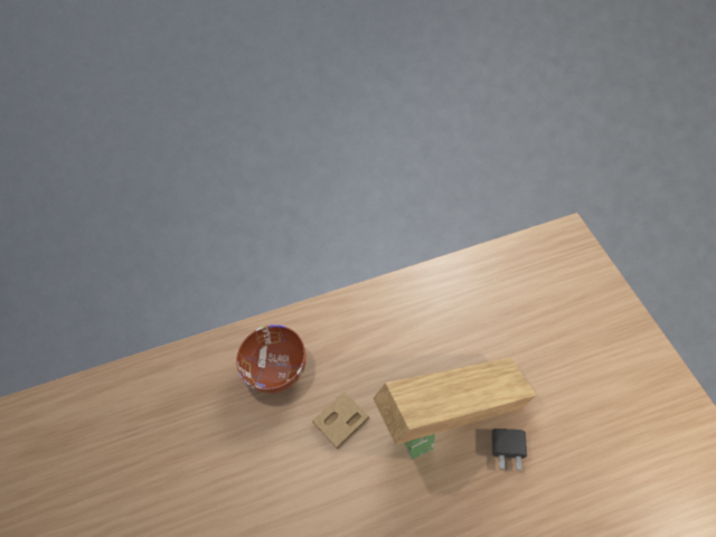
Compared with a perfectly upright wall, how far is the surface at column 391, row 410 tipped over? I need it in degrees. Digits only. 32
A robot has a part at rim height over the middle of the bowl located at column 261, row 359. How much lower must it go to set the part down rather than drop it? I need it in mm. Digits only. 51
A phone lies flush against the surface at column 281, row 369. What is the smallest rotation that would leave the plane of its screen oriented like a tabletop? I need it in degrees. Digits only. 0
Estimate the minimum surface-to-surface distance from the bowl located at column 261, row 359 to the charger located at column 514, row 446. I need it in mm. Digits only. 280
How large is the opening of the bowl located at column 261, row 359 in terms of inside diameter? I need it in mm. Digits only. 100
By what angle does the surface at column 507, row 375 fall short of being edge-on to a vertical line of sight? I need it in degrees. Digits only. 59
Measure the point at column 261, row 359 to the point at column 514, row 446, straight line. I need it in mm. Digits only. 393
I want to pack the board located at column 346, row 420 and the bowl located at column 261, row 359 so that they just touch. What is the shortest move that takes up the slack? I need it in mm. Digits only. 57
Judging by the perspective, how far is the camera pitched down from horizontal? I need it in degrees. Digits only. 56
